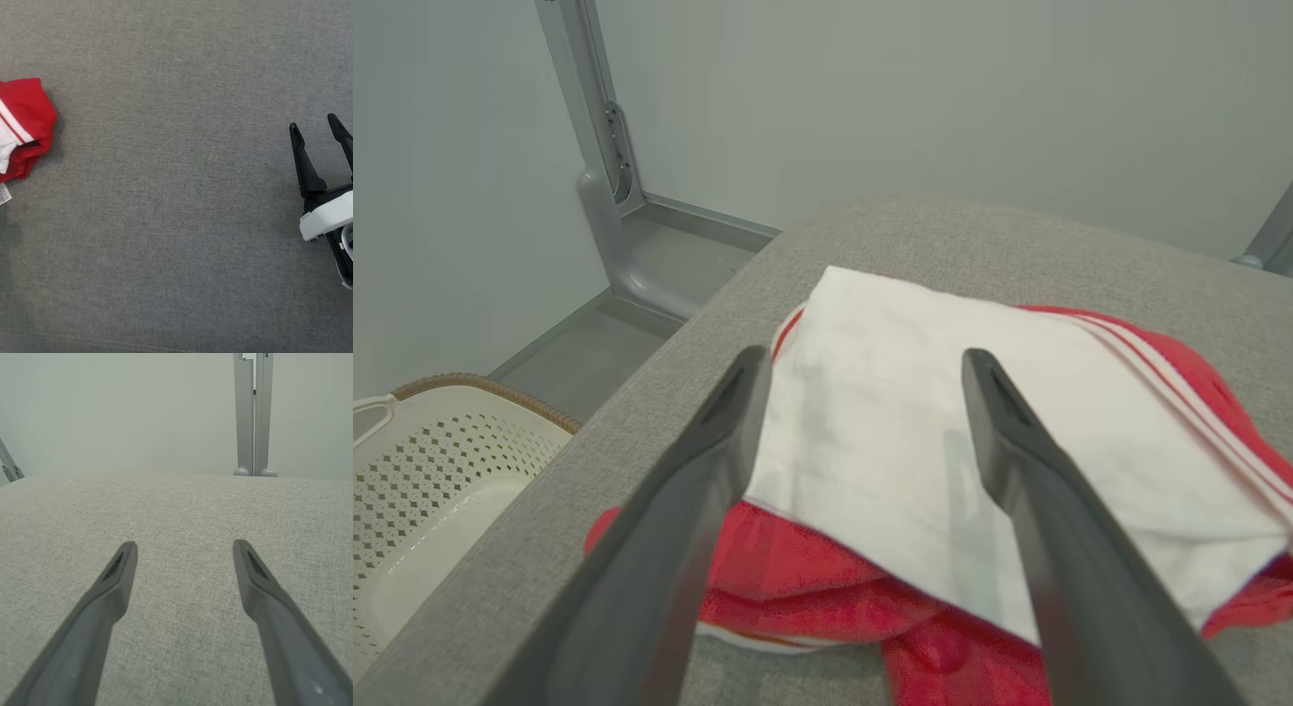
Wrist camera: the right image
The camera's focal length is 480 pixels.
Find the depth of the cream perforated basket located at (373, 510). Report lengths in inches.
About 19.0 inches

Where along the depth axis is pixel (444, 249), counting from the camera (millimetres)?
About 478 millimetres

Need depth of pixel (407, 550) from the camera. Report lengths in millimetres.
About 509 millimetres

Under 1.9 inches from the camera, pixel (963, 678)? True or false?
False

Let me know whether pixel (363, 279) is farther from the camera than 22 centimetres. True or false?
True

